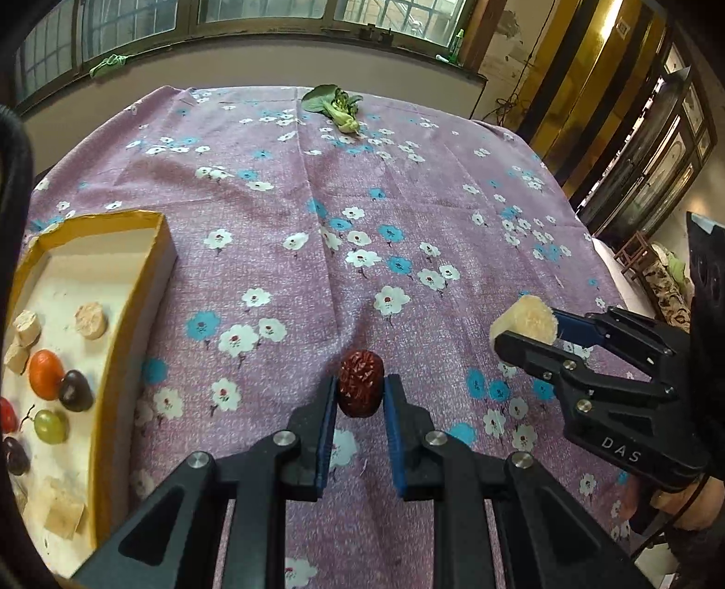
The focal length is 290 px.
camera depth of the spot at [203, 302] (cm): 18
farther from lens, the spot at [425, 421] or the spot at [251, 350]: spot at [251, 350]
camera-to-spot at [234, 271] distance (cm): 20
